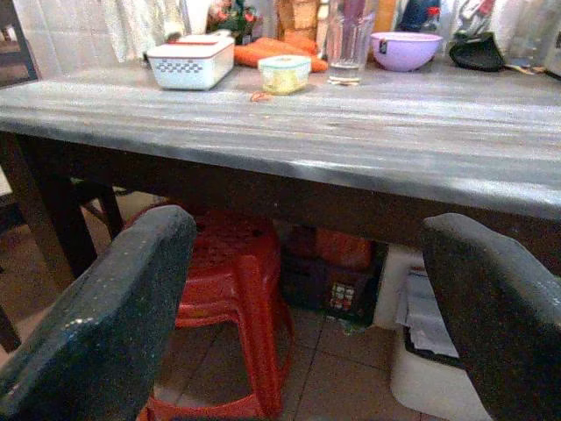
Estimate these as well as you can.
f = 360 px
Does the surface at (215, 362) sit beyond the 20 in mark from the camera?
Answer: yes
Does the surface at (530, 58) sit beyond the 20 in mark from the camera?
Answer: yes
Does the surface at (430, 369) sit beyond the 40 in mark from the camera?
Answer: no
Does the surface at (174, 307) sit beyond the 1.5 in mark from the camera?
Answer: yes
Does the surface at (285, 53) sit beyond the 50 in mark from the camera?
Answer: no
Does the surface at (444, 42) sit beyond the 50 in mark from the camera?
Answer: no
